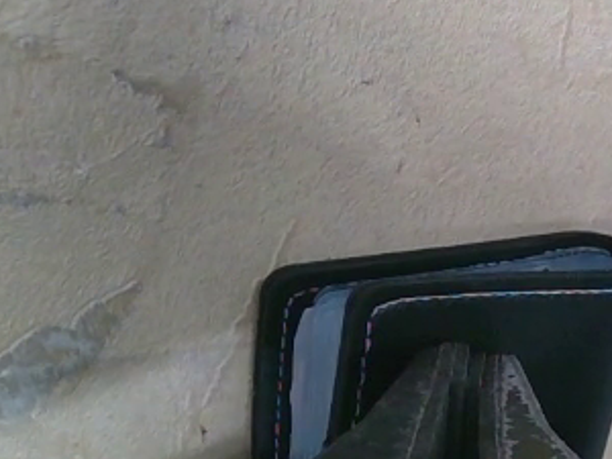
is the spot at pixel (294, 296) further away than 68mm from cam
yep
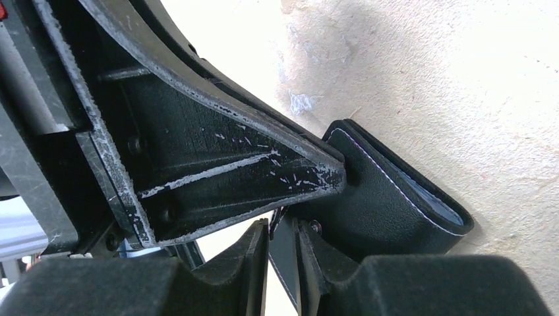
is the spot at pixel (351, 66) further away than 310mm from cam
nope
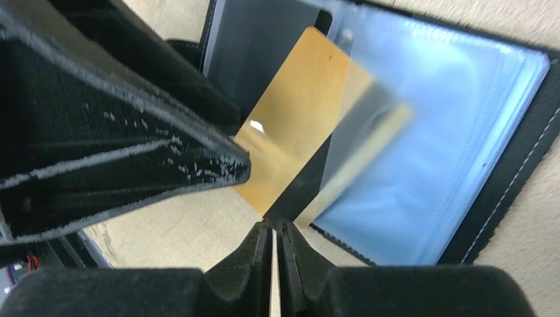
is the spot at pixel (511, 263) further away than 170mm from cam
nope
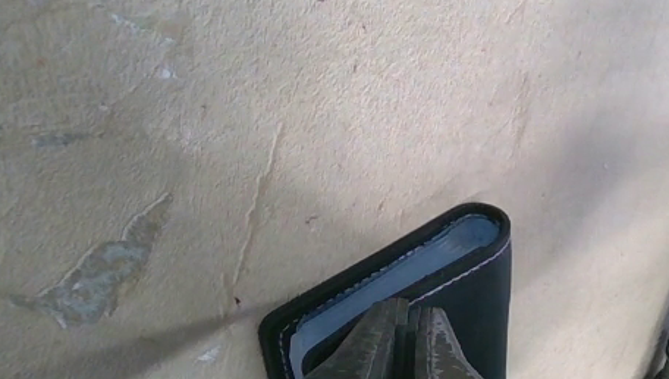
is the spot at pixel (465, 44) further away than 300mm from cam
nope
